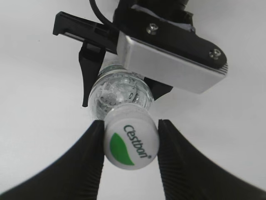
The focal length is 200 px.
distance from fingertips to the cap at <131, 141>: 1.6 cm.
